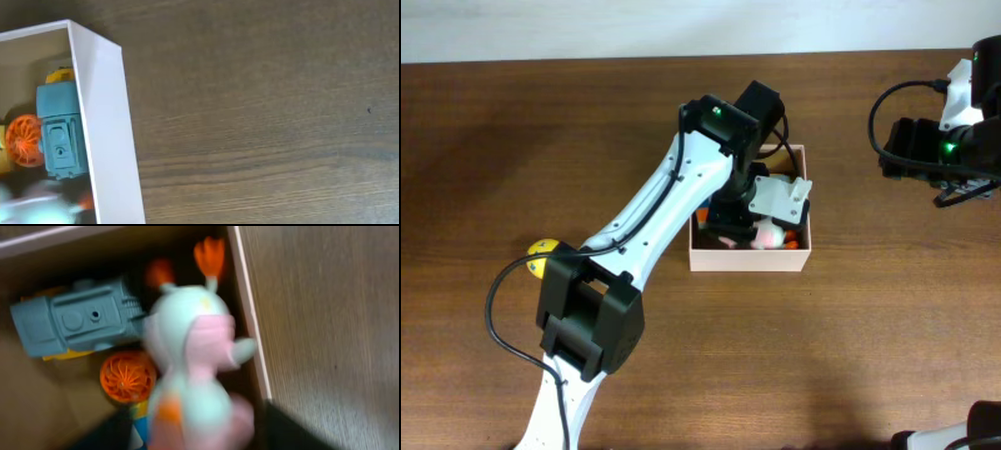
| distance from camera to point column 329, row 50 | 348 millimetres. |
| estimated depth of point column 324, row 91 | 348 millimetres. |
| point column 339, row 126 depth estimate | 345 millimetres. |
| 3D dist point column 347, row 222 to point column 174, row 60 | 220 millimetres. |
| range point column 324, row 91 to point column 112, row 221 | 217 millimetres. |
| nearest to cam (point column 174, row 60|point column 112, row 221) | Point column 112, row 221. |
